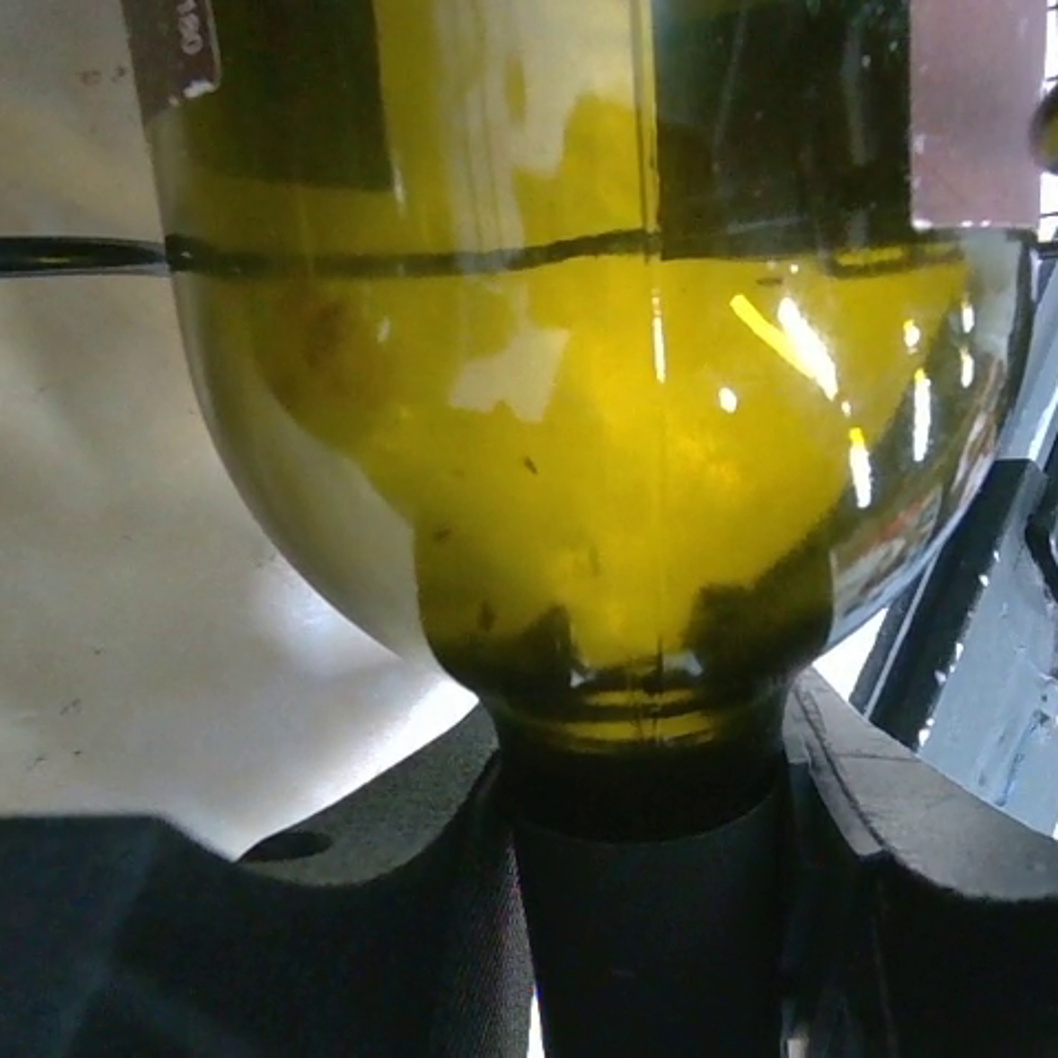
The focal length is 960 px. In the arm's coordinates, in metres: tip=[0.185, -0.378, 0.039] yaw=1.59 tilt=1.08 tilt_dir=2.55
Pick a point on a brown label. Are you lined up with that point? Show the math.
Brown label: pixel (975, 89)
Spot straight below the gripper: (557, 633)
Offset right in the image ≈ -0.041 m (measured in the arm's xy plane; from this camera angle, the point appears right of the landing spot)
Offset up in the image ≈ 0.057 m
Image right, in the arm's axes = (cos(yaw), sin(yaw)) = (cos(1.59), sin(1.59)) = (-0.019, 1.000)
Image up, in the arm's axes = (-sin(yaw), cos(yaw)) = (-1.000, -0.019)
Move = offset right × image right + offset up × image up = -0.041 × (-0.019, 1.000) + 0.057 × (-1.000, -0.019) = (-0.056, -0.042) m
Target = tip + move = (0.185, -0.378) + (-0.056, -0.042) = (0.129, -0.420) m
Distance to move = √((-0.056)² + (-0.042)²) = 0.070 m
Lined up (within 0.02 m)? 0.070 ≥ 0.02, so no
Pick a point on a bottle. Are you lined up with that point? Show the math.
Bottle: pixel (605, 364)
Spot straight below the gripper: (557, 633)
Offset right in the image ≈ -0.062 m (measured in the arm's xy plane; from this camera angle, the point appears right of the landing spot)
Offset up in the image ≈ 0.036 m
Image right, in the arm's axes = (cos(yaw), sin(yaw)) = (cos(1.59), sin(1.59)) = (-0.019, 1.000)
Image up, in the arm's axes = (-sin(yaw), cos(yaw)) = (-1.000, -0.019)
Move = offset right × image right + offset up × image up = -0.062 × (-0.019, 1.000) + 0.036 × (-1.000, -0.019) = (-0.035, -0.063) m
Target = tip + move = (0.185, -0.378) + (-0.035, -0.063) = (0.150, -0.441) m
Distance to move = √((-0.035)² + (-0.063)²) = 0.072 m
Lined up (within 0.02 m)? 0.072 ≥ 0.02, so no
